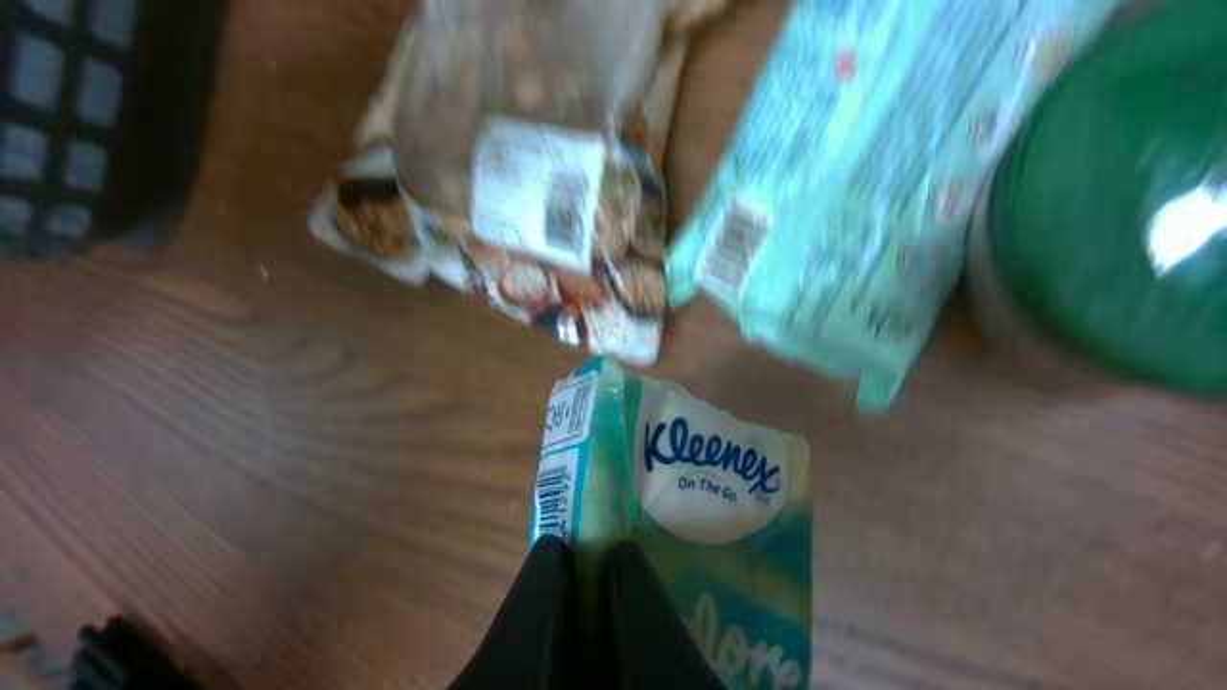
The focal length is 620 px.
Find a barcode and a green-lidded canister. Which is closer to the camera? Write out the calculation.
Barcode: at (742, 230), depth ~ 18.2 cm
Green-lidded canister: at (1101, 219), depth ~ 9.7 cm
Compare the depths: 9.7 < 18.2
Closer to the camera: green-lidded canister
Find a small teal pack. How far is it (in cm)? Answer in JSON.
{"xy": [671, 478], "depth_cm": 9.9}
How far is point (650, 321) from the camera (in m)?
0.199
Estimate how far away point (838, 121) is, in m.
0.171
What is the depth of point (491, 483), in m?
0.250
